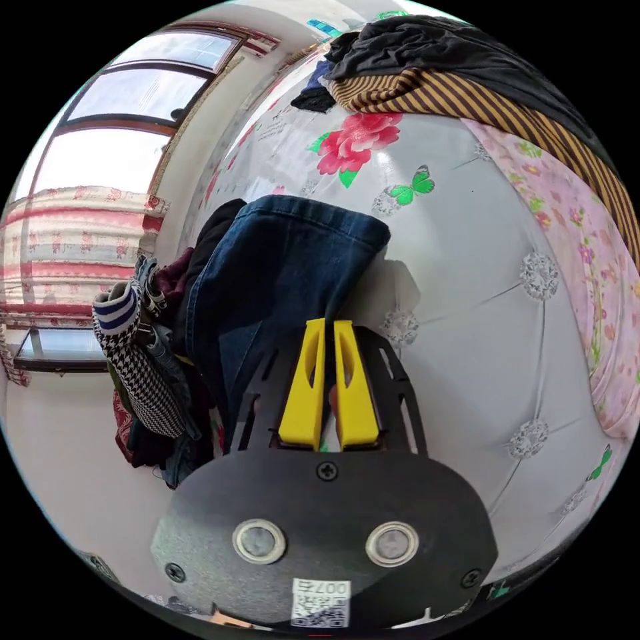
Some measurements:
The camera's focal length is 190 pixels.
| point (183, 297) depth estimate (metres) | 0.254 |
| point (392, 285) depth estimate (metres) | 0.154 |
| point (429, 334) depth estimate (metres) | 0.132 |
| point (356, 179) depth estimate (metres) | 0.179 |
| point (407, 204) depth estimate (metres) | 0.142 |
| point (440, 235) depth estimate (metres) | 0.124 |
